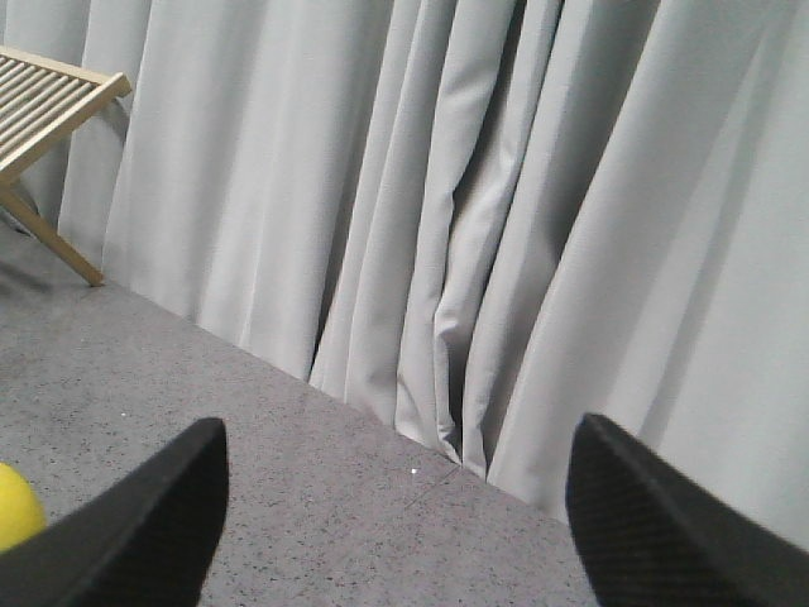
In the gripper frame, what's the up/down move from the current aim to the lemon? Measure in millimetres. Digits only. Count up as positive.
-144
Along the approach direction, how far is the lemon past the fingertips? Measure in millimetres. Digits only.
161
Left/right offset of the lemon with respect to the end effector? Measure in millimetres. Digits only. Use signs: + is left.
+195
